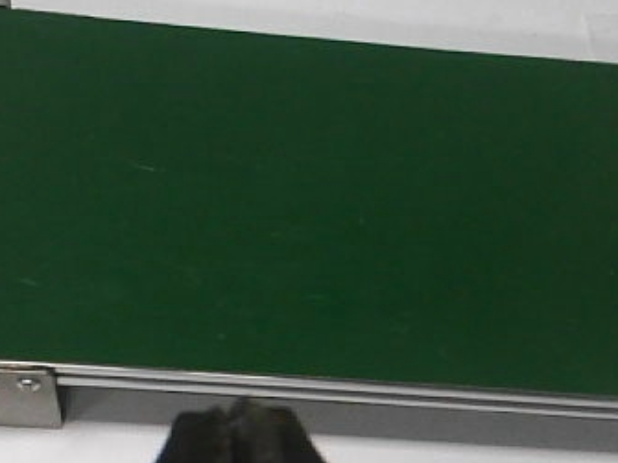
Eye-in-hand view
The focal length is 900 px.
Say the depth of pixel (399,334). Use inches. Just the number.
12.8

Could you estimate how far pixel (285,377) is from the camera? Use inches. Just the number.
12.2

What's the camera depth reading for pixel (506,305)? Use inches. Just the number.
13.4

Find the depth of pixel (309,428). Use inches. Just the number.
14.8

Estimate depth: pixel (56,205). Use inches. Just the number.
12.8

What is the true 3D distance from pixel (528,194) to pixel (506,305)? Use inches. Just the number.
2.0

